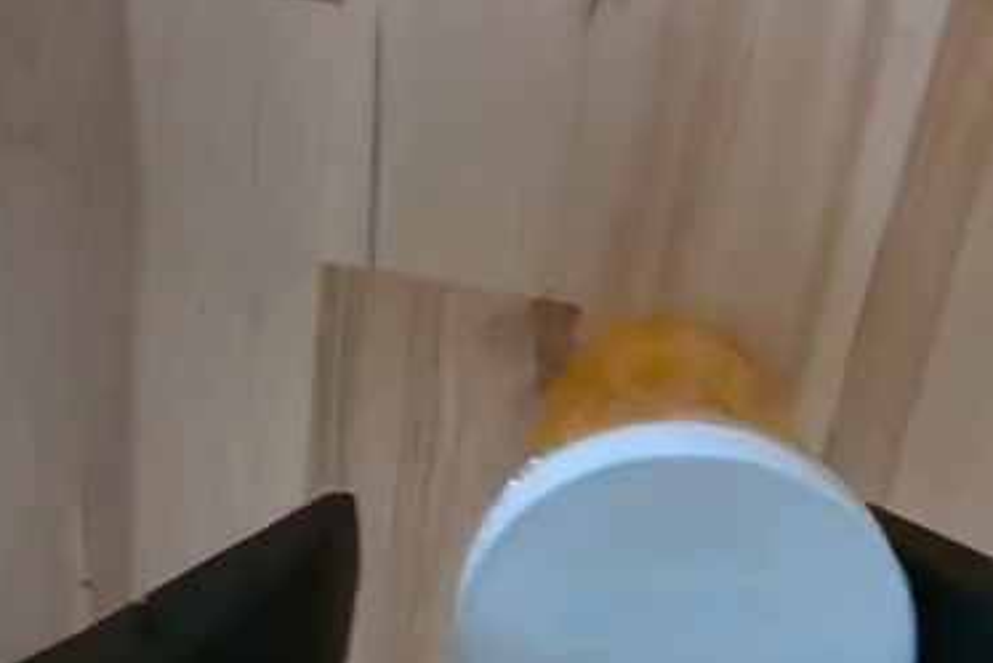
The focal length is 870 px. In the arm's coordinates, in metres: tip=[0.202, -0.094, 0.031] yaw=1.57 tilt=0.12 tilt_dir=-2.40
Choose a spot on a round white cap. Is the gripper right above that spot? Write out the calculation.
Round white cap: pixel (688, 611)
Where the gripper would land: (609, 546)
Error right in the image ≈ 0.007 m
Error up in the image ≈ 0.007 m, ignoring height (the point only appears below the landing spot because of the viewpoint)
Image right, in the arm's axes = (cos(yaw), sin(yaw)) = (cos(1.57), sin(1.57)) = (0.001, 1.000)
Image up, in the arm's axes = (-sin(yaw), cos(yaw)) = (-1.000, 0.001)
Move = error right × image right + error up × image up = 0.007 × (0.001, 1.000) + 0.007 × (-1.000, 0.001) = (-0.007, 0.007) m
Target = tip + move = (0.202, -0.094) + (-0.007, 0.007) = (0.195, -0.087) m
Length of the move = √((-0.007)² + 0.007²) = 0.010 m
Lined up (within 0.02 m)? 0.010 < 0.02, so yes
